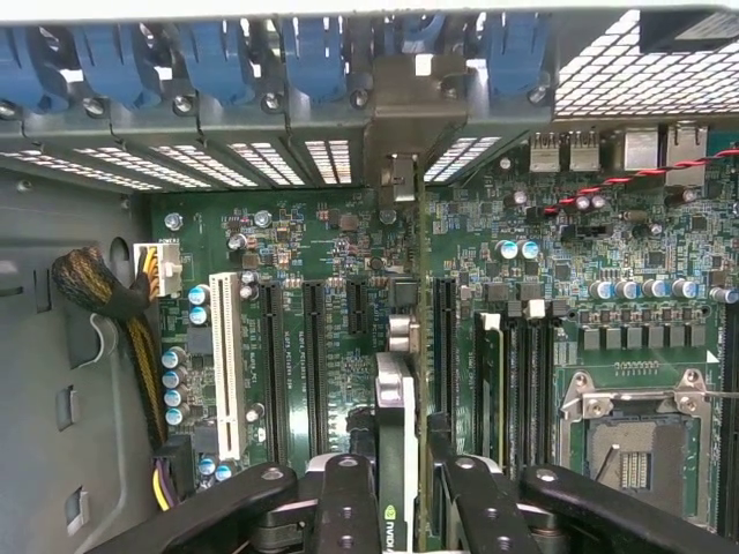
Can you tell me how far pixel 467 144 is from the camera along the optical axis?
12.7 centimetres

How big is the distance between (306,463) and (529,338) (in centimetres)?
12.3

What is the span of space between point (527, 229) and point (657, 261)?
6.6 centimetres

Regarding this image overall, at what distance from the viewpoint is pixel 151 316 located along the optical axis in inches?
8.17

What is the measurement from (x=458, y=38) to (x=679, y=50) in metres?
0.043

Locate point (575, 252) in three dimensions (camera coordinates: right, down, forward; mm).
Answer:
(99, -14, 215)

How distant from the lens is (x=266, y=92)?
101mm

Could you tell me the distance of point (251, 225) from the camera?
0.696ft

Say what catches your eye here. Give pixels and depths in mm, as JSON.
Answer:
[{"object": "gpu", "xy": [393, 398], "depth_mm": 131}]

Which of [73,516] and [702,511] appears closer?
[73,516]

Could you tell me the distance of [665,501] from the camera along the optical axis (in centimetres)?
22.4

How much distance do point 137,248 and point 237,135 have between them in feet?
0.344

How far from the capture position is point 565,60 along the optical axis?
119 millimetres

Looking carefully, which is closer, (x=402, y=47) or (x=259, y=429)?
(x=402, y=47)

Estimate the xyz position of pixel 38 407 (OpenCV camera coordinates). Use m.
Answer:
(-0.106, 0.040, 0.144)

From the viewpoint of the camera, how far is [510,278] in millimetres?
215

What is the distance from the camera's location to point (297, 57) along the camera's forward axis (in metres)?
0.089

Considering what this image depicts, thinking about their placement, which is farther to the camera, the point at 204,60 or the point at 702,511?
the point at 702,511
